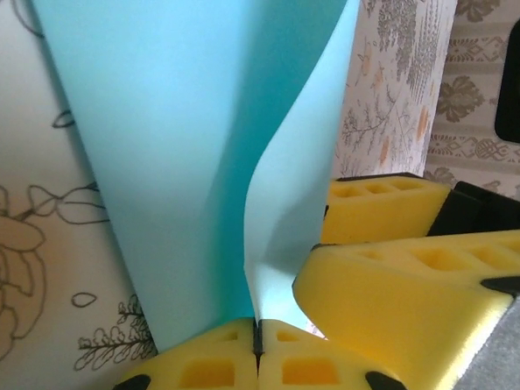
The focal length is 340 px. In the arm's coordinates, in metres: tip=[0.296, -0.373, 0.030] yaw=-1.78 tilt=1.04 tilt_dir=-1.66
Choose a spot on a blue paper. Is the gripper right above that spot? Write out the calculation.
Blue paper: at (182, 88)
Going straight down, the gripper lands at: (257, 335)
Gap right in the image ~ -0.016 m
Gap up in the image ~ 0.065 m
Image right, in the arm's axes = (cos(yaw), sin(yaw)) = (cos(-1.78), sin(-1.78)) = (-0.208, -0.978)
Image up, in the arm's axes = (-sin(yaw), cos(yaw)) = (0.978, -0.208)
Move = gap right * image right + gap up * image up = -0.016 * (-0.208, -0.978) + 0.065 * (0.978, -0.208) = (0.067, 0.002) m
New position = tip + move = (0.296, -0.373) + (0.067, 0.002) = (0.363, -0.371) m
Length of the move = sqrt(0.067**2 + 0.002**2) = 0.067 m
Lined up (within 0.02 m)? 0.067 >= 0.02, so no
